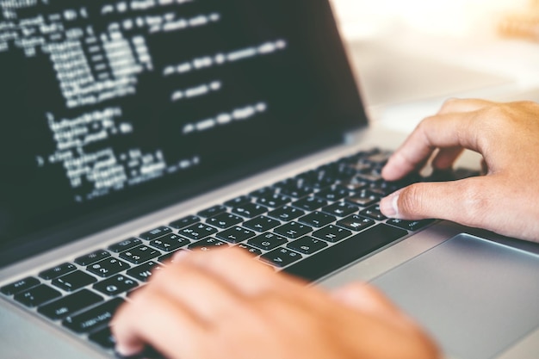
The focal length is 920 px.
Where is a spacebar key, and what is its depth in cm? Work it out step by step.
Pixel: (345, 252)
Endpoints: (292, 275), (405, 231)
Size in pixels = √((405 − 292)² + (275 − 231)²) = 121 px
True size ≈ 7.0 cm
Distance = focal length × true size ÷ size in pixels = 920 × 7.0 ÷ 121 = 53.2 cm
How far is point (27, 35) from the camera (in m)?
0.59
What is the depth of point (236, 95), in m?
0.68
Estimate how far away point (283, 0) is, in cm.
70.4
